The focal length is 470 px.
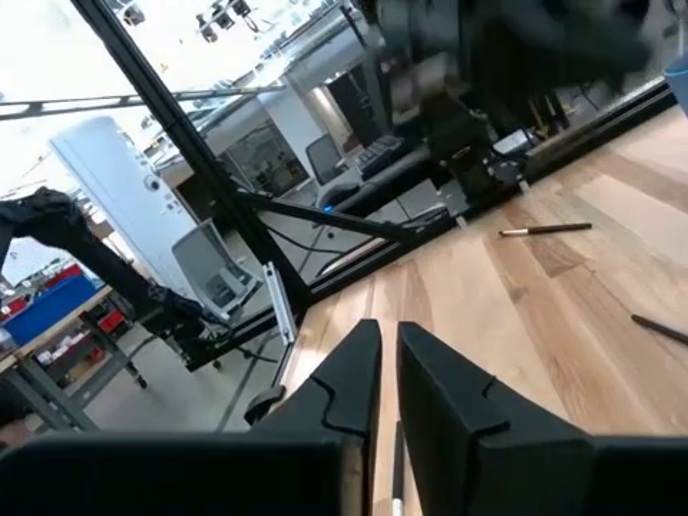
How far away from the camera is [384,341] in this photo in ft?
1.833

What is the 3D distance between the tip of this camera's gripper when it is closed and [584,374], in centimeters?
28.7

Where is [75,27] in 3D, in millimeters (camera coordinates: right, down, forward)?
(-2056, -1760, 3556)

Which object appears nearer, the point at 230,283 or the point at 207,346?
the point at 207,346

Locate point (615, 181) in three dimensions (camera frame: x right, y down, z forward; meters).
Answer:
(0.332, -0.094, 0.567)

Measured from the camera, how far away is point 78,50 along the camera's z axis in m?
3.590

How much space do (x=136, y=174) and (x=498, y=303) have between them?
3.660m

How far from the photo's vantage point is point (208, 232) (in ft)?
11.096

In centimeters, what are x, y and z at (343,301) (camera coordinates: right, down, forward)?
(-0.1, 7.1, 76.1)

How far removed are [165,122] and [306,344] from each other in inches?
16.22

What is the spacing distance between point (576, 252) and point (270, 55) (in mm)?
5284

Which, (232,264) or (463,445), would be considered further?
(232,264)

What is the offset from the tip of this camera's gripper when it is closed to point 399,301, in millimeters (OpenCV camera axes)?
(64, 40, 525)

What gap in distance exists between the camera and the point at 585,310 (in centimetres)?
39.5

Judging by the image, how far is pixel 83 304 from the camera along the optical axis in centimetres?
329.8

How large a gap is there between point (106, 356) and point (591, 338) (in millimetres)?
3833

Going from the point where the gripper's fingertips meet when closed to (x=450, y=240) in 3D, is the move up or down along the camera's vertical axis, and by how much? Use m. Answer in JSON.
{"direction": "up", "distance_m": 0.047}

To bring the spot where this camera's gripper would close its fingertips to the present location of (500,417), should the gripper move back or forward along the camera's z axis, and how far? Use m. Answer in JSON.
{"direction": "back", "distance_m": 0.046}

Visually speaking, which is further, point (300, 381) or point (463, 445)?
point (300, 381)

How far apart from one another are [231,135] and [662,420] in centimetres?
536.7

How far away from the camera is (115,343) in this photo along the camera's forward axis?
3.595 meters

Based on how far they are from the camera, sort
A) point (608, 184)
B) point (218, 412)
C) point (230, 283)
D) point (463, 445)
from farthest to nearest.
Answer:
point (230, 283) > point (218, 412) > point (608, 184) > point (463, 445)

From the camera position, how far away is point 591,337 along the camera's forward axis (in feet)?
1.193

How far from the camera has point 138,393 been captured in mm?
4180

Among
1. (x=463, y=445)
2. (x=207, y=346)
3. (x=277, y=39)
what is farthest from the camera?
(x=277, y=39)

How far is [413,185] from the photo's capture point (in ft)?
3.820

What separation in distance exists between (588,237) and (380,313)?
0.272m
